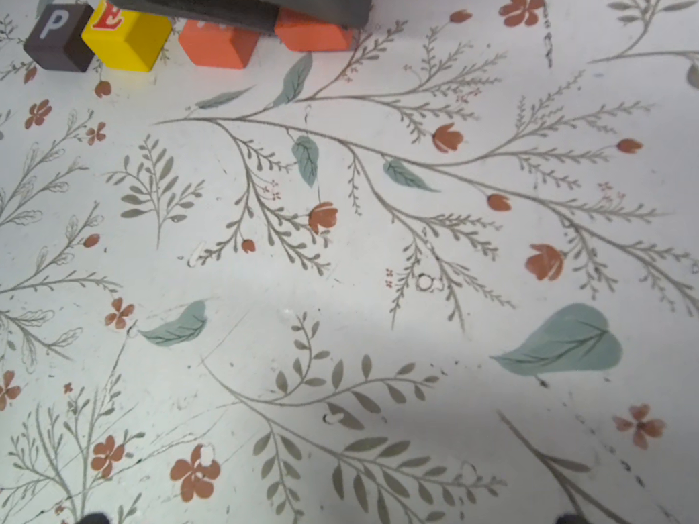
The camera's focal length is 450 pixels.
In camera coordinates, the surface at (213, 190) has a depth of 0.189 metres.
Measured from the camera, the surface at (184, 120) is 0.208 metres away.
Between the surface at (328, 516) and the surface at (141, 162), the one that comes first in depth is the surface at (328, 516).
From the lens, the surface at (332, 41) is about 0.196 metres away.
The real-world distance between the surface at (27, 162) and the surface at (141, 162) is approximately 0.070 metres.
From the lens, the surface at (74, 15) is about 0.234 metres away.
Judging by eye, the surface at (27, 162) is 0.224 metres from the camera.
